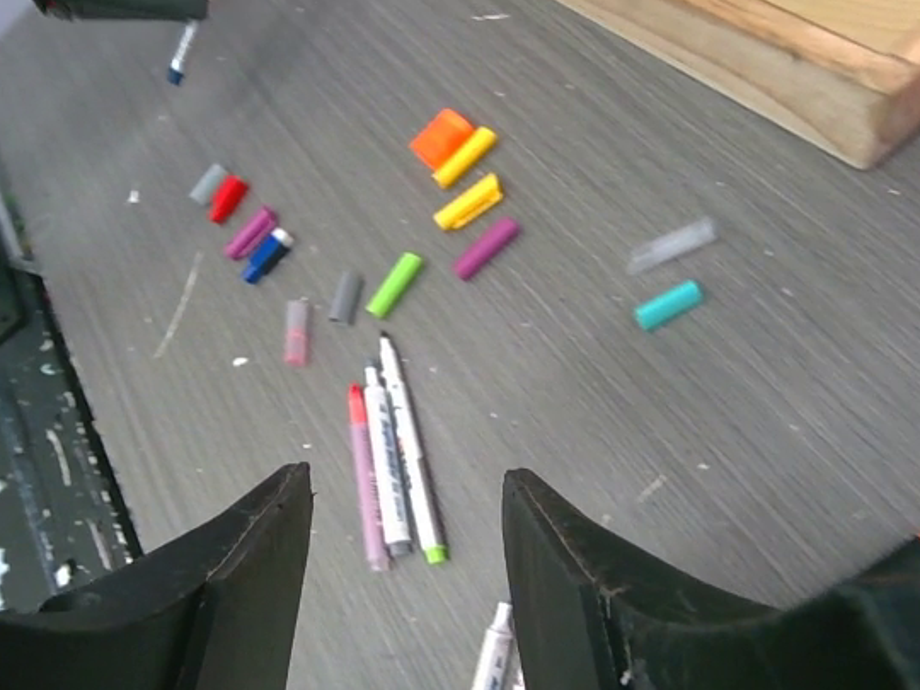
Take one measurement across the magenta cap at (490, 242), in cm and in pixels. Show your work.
Actual size ≈ 4.3 cm
Edge pixels: (457, 274), (515, 220)
Apparent size = √((515 − 457)² + (274 − 220)²) = 79 px
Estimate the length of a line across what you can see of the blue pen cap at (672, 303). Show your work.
Actual size ≈ 3.2 cm
Edge pixels: (638, 321), (700, 290)
Apparent size = √((700 − 638)² + (321 − 290)²) = 69 px
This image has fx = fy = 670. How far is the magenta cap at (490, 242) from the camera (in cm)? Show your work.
Distance from the camera = focal length × actual size / apparent size = 670 × 4.3 / 79 = 36.5 cm
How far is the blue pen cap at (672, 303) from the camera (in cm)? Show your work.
Distance from the camera = focal length × actual size / apparent size = 670 × 3.2 / 69 = 31.1 cm
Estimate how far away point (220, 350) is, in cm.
43.4
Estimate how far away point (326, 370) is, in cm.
39.7
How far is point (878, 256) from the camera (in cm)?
29.6
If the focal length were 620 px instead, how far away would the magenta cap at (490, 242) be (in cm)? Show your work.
Distance from the camera = focal length × actual size / apparent size = 620 × 4.3 / 79 = 33.7 cm
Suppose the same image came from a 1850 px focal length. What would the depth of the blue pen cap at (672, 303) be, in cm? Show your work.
Distance from the camera = focal length × actual size / apparent size = 1850 × 3.2 / 69 = 85.8 cm
